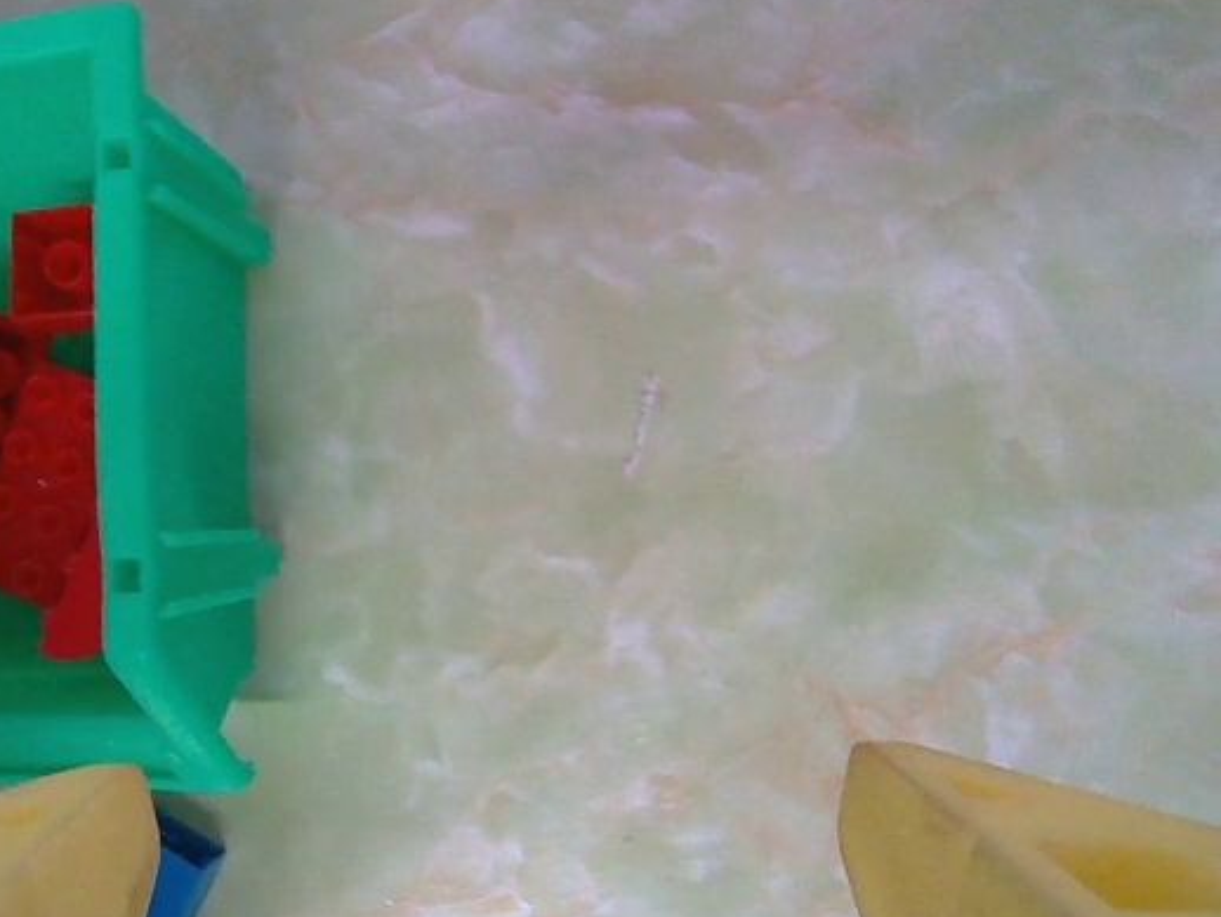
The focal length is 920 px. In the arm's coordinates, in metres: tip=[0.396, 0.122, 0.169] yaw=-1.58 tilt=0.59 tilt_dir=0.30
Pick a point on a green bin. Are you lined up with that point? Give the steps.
Green bin: at (177, 460)
Spot straight below the gripper: (610, 643)
Gap right in the picture ≈ -0.091 m
Gap up in the picture ≈ 0.047 m
Picture right, in the arm's axes = (cos(yaw), sin(yaw)) = (cos(-1.58), sin(-1.58)) = (-0.009, -1.000)
Picture up, in the arm's axes = (-sin(yaw), cos(yaw)) = (1.000, -0.009)
Move = gap right × picture right + gap up × picture up = -0.091 × (-0.009, -1.000) + 0.047 × (1.000, -0.009) = (0.048, 0.091) m
New position = tip + move = (0.396, 0.122) + (0.048, 0.091) = (0.444, 0.213) m
Length of the move = √(0.048² + 0.091²) = 0.103 m
Lined up (within 0.02 m)? 0.103 ≥ 0.02, so no
